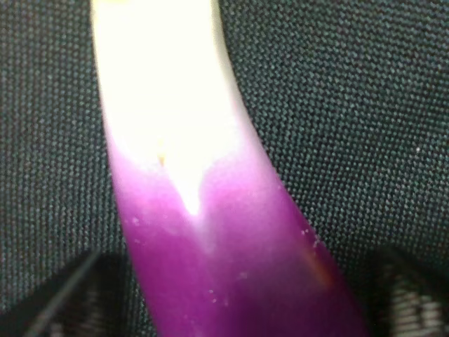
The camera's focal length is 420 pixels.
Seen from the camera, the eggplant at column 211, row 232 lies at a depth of 8.9 cm.
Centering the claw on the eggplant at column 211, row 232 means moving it 0.7 cm to the left and 2.8 cm up.
